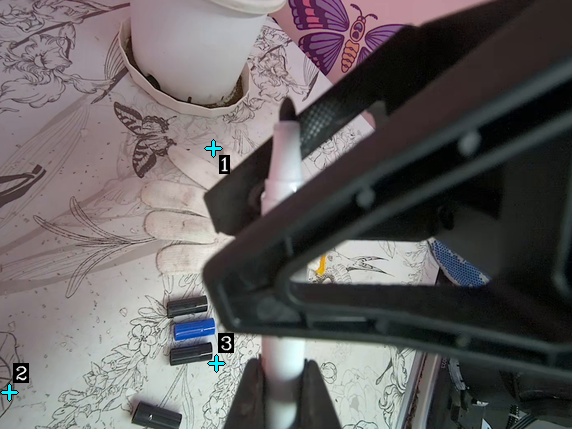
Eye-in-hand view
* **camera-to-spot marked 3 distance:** 248 mm
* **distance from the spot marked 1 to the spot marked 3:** 225 mm
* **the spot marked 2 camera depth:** 183 mm
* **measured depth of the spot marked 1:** 342 mm
